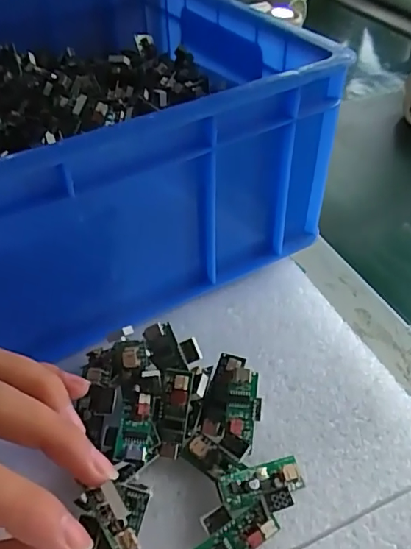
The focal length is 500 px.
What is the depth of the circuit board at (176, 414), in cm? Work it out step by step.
Endpoints: (179, 371), (168, 458)
Physical span ≈ 4.1 cm
Apparent span = √((179 − 168)² + (458 − 371)²) = 88 px
Distance from the camera = focal length × physical span ÷ apparent span = 500 × 4.1 ÷ 88 = 23.3 cm
